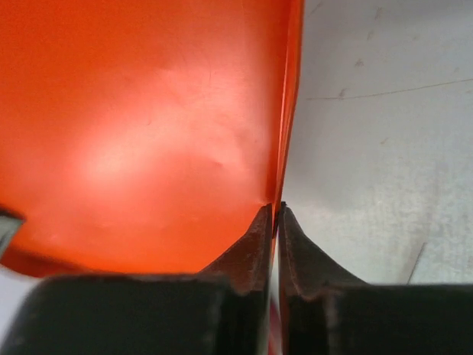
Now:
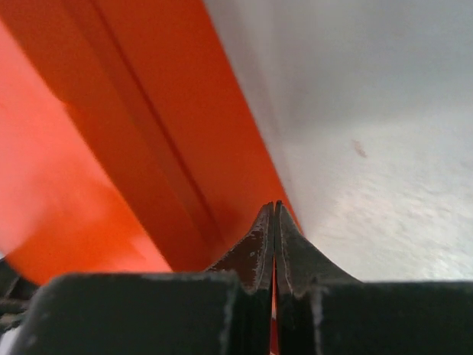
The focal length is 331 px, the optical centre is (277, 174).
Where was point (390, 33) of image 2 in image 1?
out of view
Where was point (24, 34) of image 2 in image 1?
out of view
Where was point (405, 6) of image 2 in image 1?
out of view
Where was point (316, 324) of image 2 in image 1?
on the gripper
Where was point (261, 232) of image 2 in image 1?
on the gripper
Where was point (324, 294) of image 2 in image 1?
on the gripper
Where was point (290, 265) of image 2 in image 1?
on the gripper
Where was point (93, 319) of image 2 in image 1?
on the gripper
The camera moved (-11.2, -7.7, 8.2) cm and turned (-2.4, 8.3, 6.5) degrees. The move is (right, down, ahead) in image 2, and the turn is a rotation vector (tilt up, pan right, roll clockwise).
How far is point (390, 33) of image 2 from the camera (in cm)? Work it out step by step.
Same point in image 1: out of view, so can't triangulate
Depth: about 11.3 cm
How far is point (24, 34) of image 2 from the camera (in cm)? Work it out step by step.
Same point in image 1: out of view, so can't triangulate
Depth: about 8.8 cm
